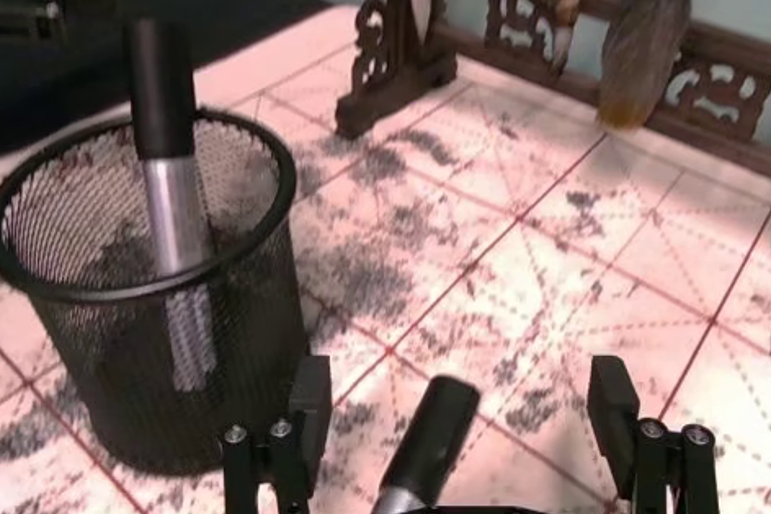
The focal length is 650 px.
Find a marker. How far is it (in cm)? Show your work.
Pixel: (420, 447)
Edge pixels: (401, 442), (453, 468)
Span in pixels = sqrt((453 - 401)^2 + (468 - 442)^2) = 58 px
True span ≈ 2.0 cm
Distance from the camera = focal length * true span / span in pixels = 650 * 2.0 / 58 = 22.4 cm
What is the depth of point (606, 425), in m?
0.146
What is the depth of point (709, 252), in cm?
31.4
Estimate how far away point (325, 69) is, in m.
0.446
